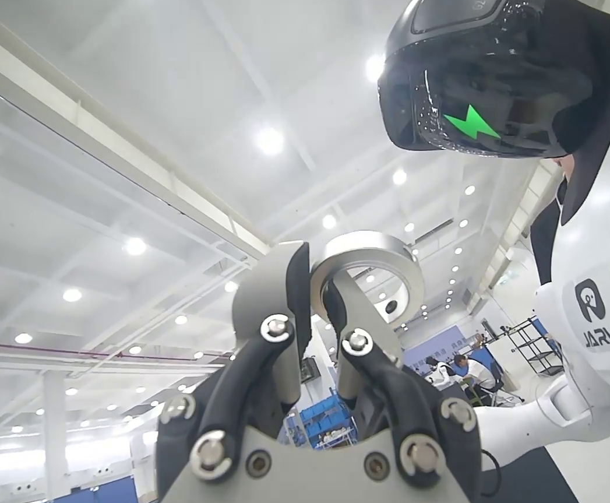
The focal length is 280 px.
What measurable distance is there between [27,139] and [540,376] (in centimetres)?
983.0

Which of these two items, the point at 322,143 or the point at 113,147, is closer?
the point at 113,147

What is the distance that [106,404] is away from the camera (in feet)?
23.717

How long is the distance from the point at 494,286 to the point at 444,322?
6.015 ft

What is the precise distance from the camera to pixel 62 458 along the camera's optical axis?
5.081 m

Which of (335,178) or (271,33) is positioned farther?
(335,178)

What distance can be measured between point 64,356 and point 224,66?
7.044 m

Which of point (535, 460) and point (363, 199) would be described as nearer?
point (535, 460)

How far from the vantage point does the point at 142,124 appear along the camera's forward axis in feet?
14.732

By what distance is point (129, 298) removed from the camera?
20.616ft

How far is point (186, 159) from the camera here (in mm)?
5092

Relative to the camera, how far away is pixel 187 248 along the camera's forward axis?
622.2cm

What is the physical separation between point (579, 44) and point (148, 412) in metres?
9.987

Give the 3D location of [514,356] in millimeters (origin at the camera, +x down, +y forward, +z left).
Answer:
(2488, 6095, -4979)

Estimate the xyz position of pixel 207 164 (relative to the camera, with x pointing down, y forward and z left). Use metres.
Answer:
(-1.599, 5.262, 1.783)

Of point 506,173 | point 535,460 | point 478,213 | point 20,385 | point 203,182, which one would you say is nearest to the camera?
point 535,460

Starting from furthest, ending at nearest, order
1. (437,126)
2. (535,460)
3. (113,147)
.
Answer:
(113,147) → (535,460) → (437,126)

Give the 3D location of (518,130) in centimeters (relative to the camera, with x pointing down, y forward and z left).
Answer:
(-12.9, 28.3, -22.5)

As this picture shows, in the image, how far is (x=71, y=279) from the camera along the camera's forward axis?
219.28 inches

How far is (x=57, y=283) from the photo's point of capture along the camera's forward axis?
545.6cm

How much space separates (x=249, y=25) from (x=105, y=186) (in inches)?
130.73

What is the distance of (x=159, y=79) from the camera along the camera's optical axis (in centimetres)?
413.1

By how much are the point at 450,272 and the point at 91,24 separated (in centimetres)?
987.6
